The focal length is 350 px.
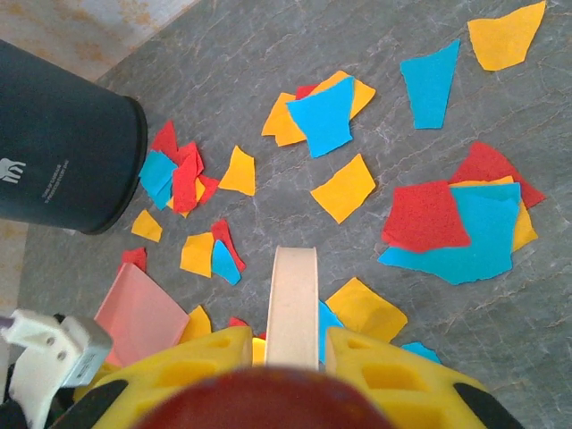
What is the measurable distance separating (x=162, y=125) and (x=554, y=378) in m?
0.499

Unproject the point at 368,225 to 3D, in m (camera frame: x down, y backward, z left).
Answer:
(0.012, -0.292, -0.066)

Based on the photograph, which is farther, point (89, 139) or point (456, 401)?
point (89, 139)

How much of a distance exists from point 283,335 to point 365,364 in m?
0.076

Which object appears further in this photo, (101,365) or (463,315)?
(101,365)

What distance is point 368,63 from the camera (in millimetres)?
321

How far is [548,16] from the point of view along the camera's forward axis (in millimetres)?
245

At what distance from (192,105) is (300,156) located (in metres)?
0.205

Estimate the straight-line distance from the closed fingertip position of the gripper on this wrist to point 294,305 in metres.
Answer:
0.060

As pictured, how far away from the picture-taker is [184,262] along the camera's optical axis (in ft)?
1.353

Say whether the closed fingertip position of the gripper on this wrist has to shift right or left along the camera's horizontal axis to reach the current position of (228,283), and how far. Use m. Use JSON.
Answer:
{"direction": "left", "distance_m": 0.065}

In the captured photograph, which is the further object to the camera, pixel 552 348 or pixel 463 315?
pixel 463 315

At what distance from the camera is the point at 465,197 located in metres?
0.251

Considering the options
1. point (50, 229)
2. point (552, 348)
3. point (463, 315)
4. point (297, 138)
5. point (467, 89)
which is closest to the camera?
point (552, 348)

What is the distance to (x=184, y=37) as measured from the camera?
0.509 metres

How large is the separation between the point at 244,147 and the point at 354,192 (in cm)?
15.1

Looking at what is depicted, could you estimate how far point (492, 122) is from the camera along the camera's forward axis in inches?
9.92

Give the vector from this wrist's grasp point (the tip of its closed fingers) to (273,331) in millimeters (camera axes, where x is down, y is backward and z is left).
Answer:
(15, -52, 7)

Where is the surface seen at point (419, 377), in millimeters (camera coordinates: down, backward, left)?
(33, -68, -26)

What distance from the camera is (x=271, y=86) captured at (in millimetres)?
388

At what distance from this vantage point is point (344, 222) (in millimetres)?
305

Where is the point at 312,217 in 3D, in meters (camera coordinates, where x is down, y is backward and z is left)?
(0.006, -0.325, -0.021)

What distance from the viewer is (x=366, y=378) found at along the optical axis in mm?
72

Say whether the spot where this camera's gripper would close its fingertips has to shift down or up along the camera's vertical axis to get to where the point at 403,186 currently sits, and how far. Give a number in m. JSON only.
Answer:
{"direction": "up", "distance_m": 0.055}

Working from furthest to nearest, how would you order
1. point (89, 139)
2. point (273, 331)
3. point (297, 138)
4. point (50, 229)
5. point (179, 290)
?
point (50, 229), point (89, 139), point (179, 290), point (297, 138), point (273, 331)

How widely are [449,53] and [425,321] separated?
0.211m

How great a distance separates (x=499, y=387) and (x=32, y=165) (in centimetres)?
50.0
